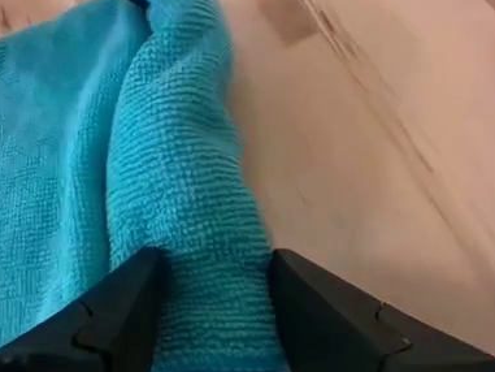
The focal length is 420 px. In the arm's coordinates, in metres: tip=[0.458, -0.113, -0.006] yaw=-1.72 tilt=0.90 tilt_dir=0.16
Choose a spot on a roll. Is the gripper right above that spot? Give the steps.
Roll: pixel (213, 323)
Spot straight below the gripper: (224, 269)
Gap right in the image ≈ -0.002 m
Gap up in the image ≈ -0.014 m
Image right, in the arm's axes = (cos(yaw), sin(yaw)) = (cos(-1.72), sin(-1.72)) = (-0.149, -0.989)
Image up, in the arm's axes = (-sin(yaw), cos(yaw)) = (0.989, -0.149)
Move = gap right × image right + gap up × image up = -0.002 × (-0.149, -0.989) + (-0.014) × (0.989, -0.149) = (-0.014, 0.004) m
Target = tip + move = (0.458, -0.113) + (-0.014, 0.004) = (0.444, -0.109) m
Length of the move = √((-0.014)² + 0.004²) = 0.015 m
Lined up (within 0.02 m)? 0.015 < 0.02, so yes
